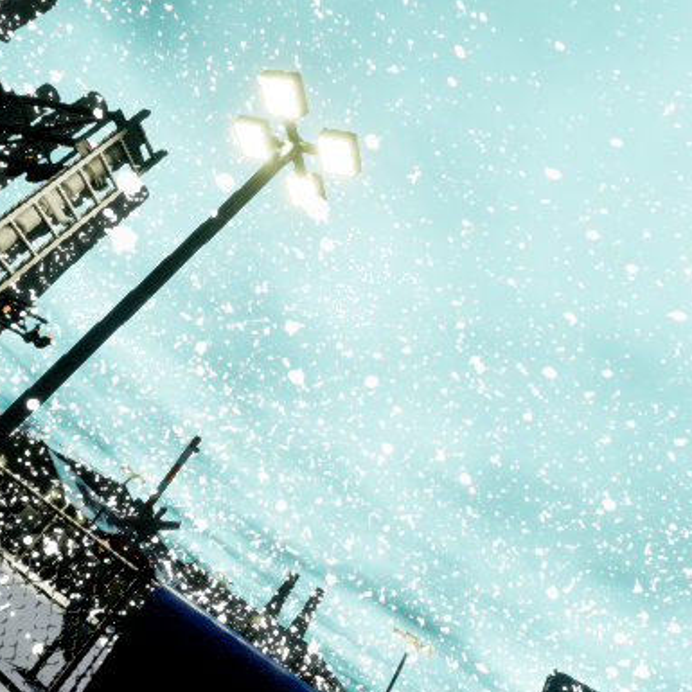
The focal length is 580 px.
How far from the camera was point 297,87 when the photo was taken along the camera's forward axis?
29.3ft

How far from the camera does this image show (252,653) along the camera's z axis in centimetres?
406

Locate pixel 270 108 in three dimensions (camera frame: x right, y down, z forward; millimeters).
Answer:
(-1280, -3899, 9443)

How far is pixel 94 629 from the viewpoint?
4.37 m

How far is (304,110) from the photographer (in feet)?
30.4

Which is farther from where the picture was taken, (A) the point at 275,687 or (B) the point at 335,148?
(B) the point at 335,148

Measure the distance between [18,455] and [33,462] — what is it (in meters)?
1.88

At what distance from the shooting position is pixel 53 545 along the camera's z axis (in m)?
5.99

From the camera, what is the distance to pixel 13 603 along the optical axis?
82.6 feet

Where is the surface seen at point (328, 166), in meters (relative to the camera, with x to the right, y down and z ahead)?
(-0.35, -3.02, 9.70)

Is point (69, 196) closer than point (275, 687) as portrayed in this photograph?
No

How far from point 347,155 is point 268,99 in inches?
62.0

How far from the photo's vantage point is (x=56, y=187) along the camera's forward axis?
354 inches

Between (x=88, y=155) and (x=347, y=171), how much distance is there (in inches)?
167

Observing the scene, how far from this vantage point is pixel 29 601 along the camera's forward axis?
2952 cm

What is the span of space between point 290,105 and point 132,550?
41.0 ft

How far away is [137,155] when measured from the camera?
34.2 ft

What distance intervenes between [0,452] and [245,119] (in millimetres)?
49116

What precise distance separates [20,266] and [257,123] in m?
4.57

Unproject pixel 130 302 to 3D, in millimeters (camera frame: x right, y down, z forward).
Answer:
(-2970, -599, 7702)
